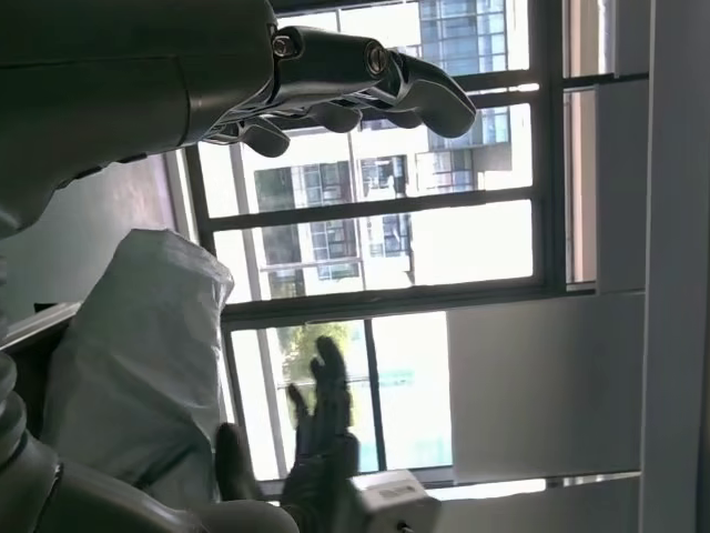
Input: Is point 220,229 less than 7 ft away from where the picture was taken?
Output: no
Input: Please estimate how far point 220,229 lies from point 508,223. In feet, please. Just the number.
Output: 6.2
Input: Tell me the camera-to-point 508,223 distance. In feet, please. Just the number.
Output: 10.4
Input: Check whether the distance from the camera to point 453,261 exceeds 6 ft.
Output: yes
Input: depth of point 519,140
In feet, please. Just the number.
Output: 10.2
